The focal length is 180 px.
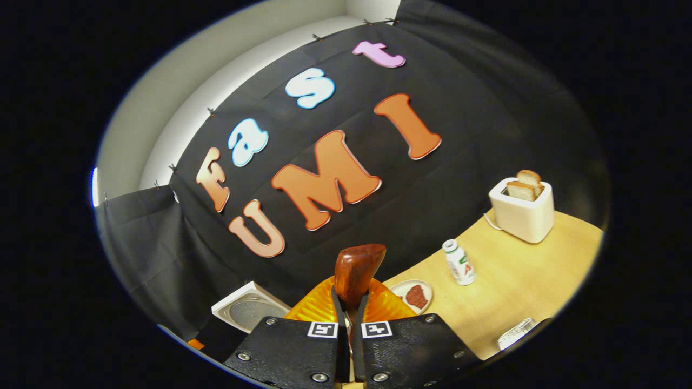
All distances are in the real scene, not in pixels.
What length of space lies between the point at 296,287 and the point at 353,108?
102.3cm

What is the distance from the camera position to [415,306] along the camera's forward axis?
0.41 meters

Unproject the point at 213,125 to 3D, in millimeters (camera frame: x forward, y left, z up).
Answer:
(655, 736, 456)

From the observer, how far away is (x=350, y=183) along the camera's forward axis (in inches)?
25.51

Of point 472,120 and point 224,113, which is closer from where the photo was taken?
point 472,120

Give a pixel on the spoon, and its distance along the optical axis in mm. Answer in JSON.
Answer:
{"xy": [357, 273], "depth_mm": 91}

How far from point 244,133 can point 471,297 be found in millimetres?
1104

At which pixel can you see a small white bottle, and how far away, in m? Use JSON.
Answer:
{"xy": [460, 263], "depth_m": 0.337}

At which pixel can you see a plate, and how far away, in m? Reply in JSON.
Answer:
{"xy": [424, 285], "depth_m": 0.476}

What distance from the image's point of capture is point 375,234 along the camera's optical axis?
0.68 meters

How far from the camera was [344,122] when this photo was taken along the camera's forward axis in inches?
23.87

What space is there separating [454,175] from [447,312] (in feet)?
1.88

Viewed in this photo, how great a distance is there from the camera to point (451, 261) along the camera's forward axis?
1.140 feet

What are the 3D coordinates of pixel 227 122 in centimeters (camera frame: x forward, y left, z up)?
(64.8, 61.1, 43.6)

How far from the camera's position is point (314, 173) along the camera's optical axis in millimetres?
653

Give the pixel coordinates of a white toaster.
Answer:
[523, 213]

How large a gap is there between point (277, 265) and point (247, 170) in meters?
0.54

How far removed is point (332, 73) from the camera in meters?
0.56

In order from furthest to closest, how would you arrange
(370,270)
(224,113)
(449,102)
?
1. (224,113)
2. (449,102)
3. (370,270)

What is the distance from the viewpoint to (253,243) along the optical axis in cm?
76.4

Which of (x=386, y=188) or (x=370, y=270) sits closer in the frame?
(x=370, y=270)
